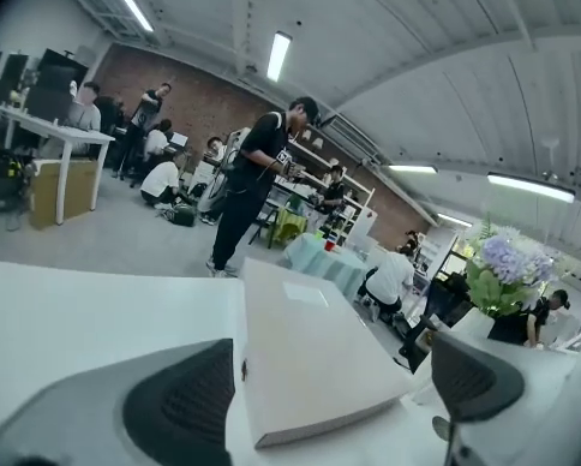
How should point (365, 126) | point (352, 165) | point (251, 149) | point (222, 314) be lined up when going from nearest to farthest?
1. point (222, 314)
2. point (251, 149)
3. point (365, 126)
4. point (352, 165)

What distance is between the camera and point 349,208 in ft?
14.22

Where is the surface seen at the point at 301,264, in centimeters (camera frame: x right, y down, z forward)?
(7.6, 21.9, 123.9)

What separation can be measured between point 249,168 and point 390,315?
2.14 m

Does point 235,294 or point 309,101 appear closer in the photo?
point 235,294

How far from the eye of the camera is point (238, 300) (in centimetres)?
35.1

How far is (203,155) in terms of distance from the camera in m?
3.71

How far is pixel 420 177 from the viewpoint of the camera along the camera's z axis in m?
3.75

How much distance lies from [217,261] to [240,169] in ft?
2.62

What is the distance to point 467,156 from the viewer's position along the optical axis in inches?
78.61

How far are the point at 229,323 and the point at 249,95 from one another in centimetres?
479.3

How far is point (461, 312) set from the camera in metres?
0.95

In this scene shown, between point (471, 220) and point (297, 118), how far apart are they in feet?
16.52

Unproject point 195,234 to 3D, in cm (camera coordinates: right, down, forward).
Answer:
(-119.4, 0.7, 223.2)

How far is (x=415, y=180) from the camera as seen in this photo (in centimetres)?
407.9

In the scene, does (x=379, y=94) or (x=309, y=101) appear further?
(x=379, y=94)

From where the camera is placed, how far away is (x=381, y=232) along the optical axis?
493.7 cm
